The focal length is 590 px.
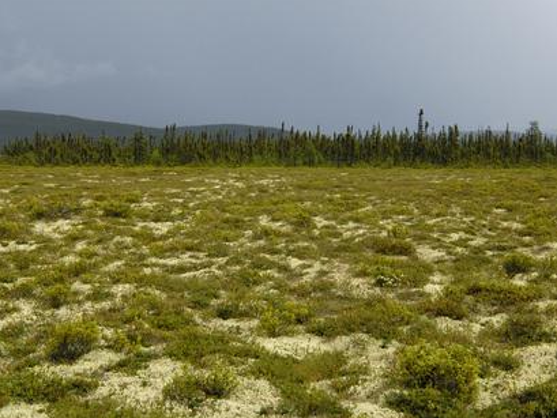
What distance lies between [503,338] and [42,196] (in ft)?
103

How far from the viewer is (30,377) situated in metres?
11.8

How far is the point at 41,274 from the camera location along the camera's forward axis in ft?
62.2

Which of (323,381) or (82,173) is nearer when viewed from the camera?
(323,381)

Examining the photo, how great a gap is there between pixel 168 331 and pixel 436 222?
17.6 m

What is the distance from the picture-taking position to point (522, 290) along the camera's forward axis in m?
16.7

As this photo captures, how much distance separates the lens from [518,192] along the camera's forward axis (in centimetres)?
3994

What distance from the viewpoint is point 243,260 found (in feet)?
69.4

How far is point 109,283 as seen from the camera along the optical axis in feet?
60.2

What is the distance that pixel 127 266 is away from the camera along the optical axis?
20.5 meters

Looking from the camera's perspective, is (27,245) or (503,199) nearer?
(27,245)

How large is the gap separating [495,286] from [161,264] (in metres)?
11.1

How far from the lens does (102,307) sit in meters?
16.2

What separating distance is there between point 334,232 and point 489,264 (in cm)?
744

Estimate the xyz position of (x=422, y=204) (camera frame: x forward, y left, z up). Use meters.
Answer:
(34.70, -8.54, 0.22)

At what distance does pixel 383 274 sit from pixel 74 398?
10.7 m

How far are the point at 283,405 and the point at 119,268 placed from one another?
10.8 meters

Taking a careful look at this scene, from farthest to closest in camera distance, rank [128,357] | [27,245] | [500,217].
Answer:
[500,217]
[27,245]
[128,357]

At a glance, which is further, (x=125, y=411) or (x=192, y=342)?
(x=192, y=342)

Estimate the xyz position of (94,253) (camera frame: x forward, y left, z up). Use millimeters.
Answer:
(21840, 6739, -1673)

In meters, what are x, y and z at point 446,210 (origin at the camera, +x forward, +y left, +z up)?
(32.10, -9.18, -0.10)

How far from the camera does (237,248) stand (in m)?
23.2

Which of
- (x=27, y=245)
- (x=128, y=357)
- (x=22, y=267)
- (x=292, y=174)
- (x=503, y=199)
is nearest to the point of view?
(x=128, y=357)
